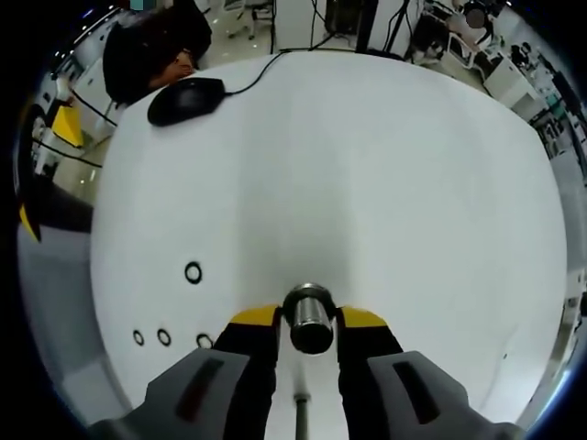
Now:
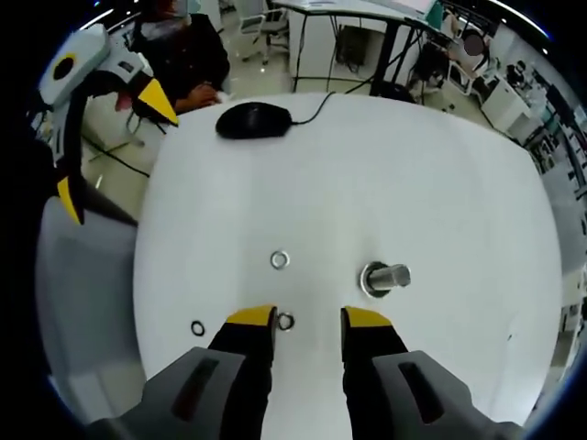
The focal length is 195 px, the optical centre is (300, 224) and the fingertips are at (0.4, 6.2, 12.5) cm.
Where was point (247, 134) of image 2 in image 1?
[177, 116]
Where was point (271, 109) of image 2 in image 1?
[205, 83]
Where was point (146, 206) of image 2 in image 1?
[97, 211]
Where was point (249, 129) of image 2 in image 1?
[180, 111]
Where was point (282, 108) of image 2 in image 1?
[216, 79]
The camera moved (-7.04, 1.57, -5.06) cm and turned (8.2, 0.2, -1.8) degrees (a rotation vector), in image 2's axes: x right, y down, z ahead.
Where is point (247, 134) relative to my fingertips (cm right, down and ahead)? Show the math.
Same point in image 1: (177, 116)
Lens distortion: too large to triangulate
Depth by eye ≈ 23.1 cm
Right of the camera ≈ -7.0 cm
Down from the camera ≈ -11.8 cm
Offset = (right, down, depth) - fingertips = (-7.0, -11.8, 23.1) - (0.4, 6.2, 12.5) = (-7.4, -18.0, 10.6) cm
Would the fingertips close on that exact spot? no
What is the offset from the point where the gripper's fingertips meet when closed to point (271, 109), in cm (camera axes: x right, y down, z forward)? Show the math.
Same point in image 1: (205, 83)
Lens distortion: too large to triangulate
Depth by eye ≈ 22.8 cm
Right of the camera ≈ -3.8 cm
Down from the camera ≈ -15.4 cm
Offset = (right, down, depth) - fingertips = (-3.8, -15.4, 22.8) - (0.4, 6.2, 12.5) = (-4.2, -21.6, 10.3) cm
Would the fingertips close on that exact spot? no
